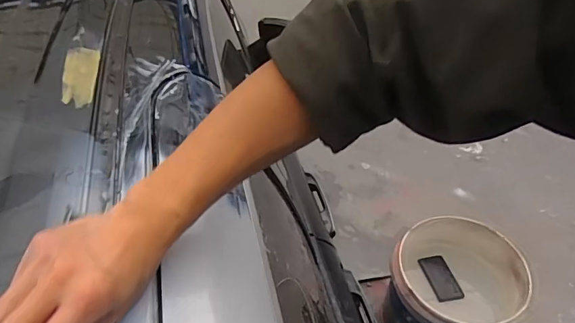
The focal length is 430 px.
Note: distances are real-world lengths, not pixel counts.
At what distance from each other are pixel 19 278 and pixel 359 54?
27.6 cm

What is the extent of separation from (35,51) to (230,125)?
470 mm

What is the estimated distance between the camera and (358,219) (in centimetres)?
245.2

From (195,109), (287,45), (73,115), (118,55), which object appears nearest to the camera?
(287,45)

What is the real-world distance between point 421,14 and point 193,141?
184 millimetres

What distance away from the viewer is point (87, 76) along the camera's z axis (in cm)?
54.6

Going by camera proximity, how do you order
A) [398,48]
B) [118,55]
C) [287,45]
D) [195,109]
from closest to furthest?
1. [398,48]
2. [287,45]
3. [195,109]
4. [118,55]

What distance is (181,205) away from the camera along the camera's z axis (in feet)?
1.07

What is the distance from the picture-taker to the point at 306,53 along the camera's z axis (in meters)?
0.32

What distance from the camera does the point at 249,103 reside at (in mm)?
329

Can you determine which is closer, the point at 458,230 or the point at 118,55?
the point at 118,55

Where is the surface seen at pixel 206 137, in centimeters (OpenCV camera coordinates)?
(-6.4, -1.9, 33.7)

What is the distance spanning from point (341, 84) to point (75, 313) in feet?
0.77

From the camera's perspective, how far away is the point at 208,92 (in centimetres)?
58.9

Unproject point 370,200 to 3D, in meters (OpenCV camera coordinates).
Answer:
(0.460, 0.223, 2.528)

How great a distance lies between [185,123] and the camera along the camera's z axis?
1.680 feet

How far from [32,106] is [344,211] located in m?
2.07

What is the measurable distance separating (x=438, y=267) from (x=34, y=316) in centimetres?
116.0

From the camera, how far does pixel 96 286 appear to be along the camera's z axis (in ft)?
0.87

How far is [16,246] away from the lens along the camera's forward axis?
346 mm

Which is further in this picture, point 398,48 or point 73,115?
point 73,115

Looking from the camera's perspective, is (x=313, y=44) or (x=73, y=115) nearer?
(x=313, y=44)

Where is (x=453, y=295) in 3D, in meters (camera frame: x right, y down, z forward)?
(0.436, 0.358, 1.197)
